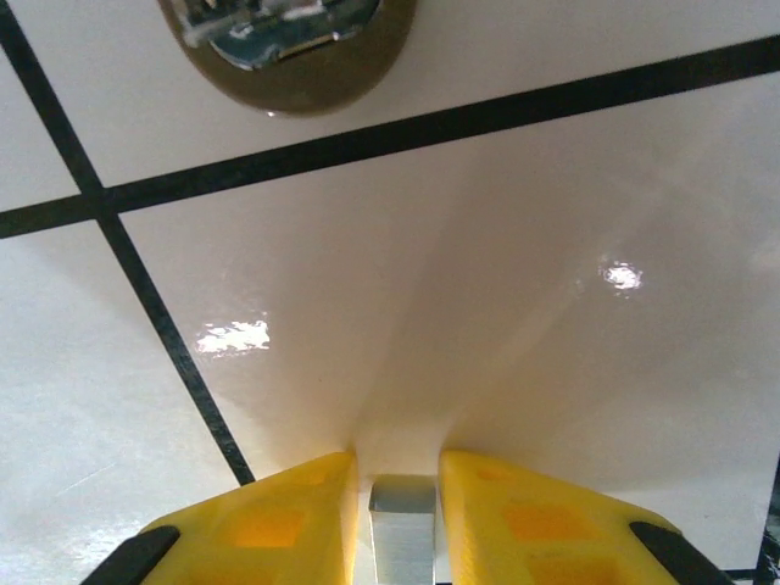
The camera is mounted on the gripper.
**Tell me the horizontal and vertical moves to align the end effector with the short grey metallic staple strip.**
Move the gripper 1 mm right and 14 mm down.

